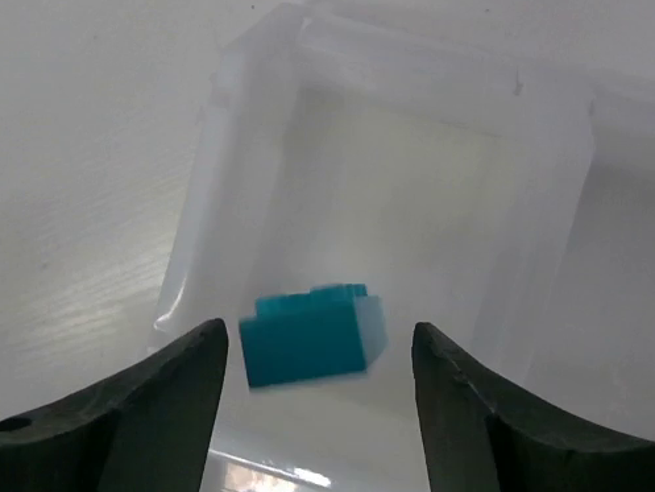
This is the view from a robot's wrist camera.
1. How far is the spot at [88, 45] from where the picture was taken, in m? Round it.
0.27 meters
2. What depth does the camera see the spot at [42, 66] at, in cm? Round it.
27 centimeters
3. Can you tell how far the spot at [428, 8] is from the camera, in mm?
245 millimeters
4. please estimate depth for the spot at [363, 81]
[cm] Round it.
23 centimeters
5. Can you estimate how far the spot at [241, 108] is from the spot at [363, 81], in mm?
66 millimeters
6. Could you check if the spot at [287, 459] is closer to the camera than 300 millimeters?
yep
